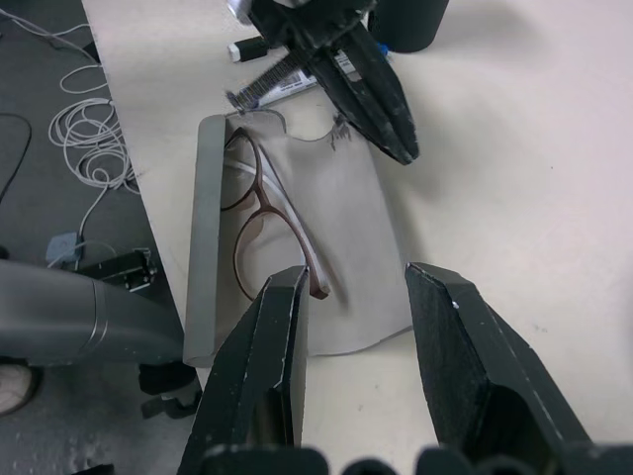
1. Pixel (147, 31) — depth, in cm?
29.9 cm.
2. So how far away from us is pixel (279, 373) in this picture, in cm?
6.2 cm.
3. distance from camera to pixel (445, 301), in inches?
3.0 in.
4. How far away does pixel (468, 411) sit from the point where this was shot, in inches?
2.6 in.
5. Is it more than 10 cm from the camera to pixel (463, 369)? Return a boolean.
False
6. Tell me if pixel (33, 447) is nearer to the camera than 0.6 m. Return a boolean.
False
